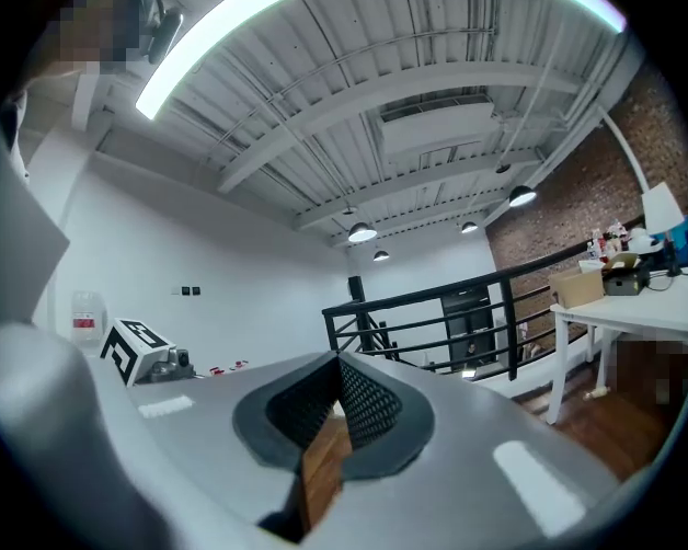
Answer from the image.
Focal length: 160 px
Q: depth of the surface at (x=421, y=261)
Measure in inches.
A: approximately 205.9 inches
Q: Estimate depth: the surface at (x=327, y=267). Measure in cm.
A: approximately 458.7 centimetres
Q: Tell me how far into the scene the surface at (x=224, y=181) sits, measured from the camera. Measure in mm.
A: approximately 1680 millimetres
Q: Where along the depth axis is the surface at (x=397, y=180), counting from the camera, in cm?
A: approximately 275.3 centimetres
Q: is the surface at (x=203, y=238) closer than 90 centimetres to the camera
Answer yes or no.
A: no
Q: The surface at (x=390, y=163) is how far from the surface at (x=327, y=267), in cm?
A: approximately 313.5 centimetres
